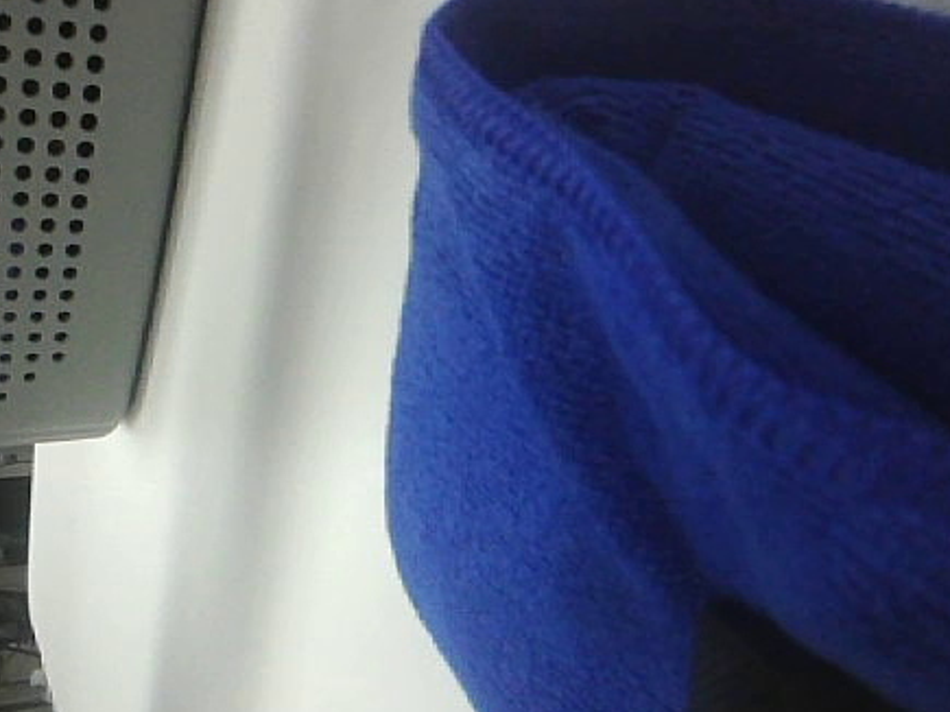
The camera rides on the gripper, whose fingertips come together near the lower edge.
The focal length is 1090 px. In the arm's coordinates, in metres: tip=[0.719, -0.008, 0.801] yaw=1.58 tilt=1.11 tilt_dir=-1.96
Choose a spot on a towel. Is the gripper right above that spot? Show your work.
Towel: at (713, 363)
Where the gripper would land: (714, 637)
Gap right in the picture: about 0.034 m
Gap up in the picture: about 0.036 m
Picture right, in the arm's axes = (cos(yaw), sin(yaw)) = (cos(1.58), sin(1.58)) = (-0.009, 1.000)
Picture up, in the arm's axes = (-sin(yaw), cos(yaw)) = (-1.000, -0.009)
Move = gap right * picture right + gap up * picture up = 0.034 * (-0.009, 1.000) + 0.036 * (-1.000, -0.009) = (-0.036, 0.034) m
New position = tip + move = (0.719, -0.008) + (-0.036, 0.034) = (0.683, 0.026) m
Length of the move = sqrt((-0.036)^2 + 0.034^2) = 0.050 m
Lined up (within 0.02 m)? 0.050 >= 0.02, so no
